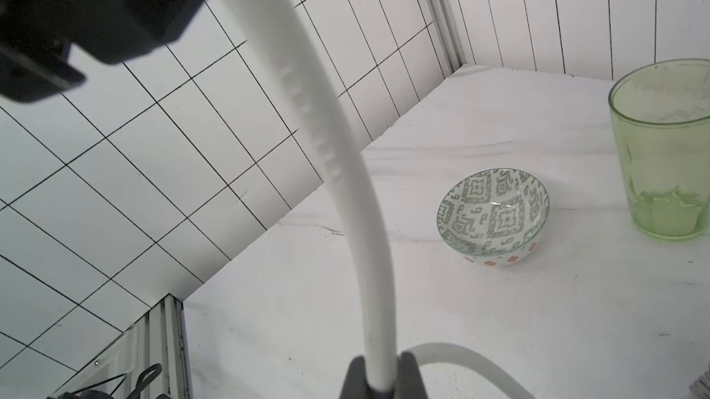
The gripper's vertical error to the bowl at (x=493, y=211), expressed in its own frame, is 14.4 centimeters down.
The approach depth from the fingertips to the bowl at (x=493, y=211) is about 30.6 centimeters.
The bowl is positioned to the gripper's right.
